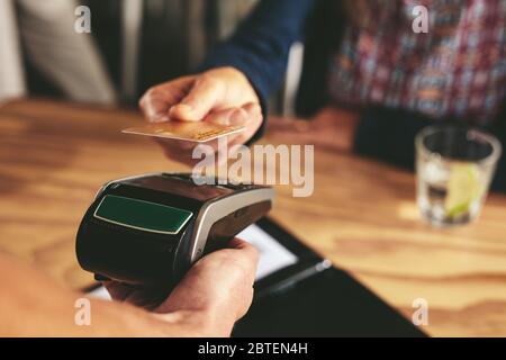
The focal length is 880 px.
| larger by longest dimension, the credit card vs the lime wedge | the credit card |
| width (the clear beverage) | 7 centimetres |
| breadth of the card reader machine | 6 centimetres |
